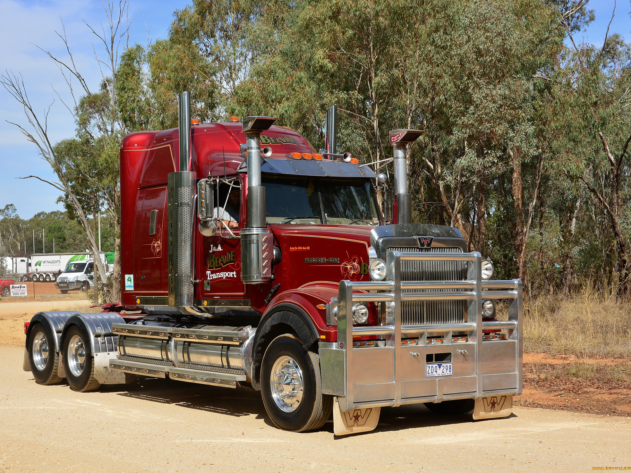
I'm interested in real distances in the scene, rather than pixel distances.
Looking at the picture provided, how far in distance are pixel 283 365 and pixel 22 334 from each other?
711 inches

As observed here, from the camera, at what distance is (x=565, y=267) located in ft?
82.4

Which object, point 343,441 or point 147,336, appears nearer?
point 343,441

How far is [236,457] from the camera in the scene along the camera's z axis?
653 centimetres

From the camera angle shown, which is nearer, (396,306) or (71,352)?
(396,306)

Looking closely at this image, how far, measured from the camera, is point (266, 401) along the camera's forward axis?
8083mm

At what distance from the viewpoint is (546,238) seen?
24.8 meters

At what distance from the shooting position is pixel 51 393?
11.2 metres

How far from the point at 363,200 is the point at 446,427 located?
10.7 feet

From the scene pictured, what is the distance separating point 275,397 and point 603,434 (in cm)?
370

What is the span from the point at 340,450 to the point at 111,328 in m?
5.81

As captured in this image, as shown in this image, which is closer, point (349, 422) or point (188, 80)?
point (349, 422)

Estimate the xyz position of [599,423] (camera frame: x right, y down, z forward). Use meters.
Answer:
(3.46, 2.28, 8.32)

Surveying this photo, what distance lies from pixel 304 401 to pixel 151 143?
5357 millimetres

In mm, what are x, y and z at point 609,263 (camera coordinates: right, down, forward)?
(10267, 952, 23853)

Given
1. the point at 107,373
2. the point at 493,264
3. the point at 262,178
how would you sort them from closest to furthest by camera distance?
the point at 262,178 < the point at 107,373 < the point at 493,264

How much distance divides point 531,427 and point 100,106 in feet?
107

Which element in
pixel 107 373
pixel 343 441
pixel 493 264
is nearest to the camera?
pixel 343 441

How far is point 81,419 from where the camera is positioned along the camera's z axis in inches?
343

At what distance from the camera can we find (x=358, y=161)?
10.1 m

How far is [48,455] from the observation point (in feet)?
22.0

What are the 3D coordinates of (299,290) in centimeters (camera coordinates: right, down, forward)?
(-19, 63, 797)

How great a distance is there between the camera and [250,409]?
9.68 meters
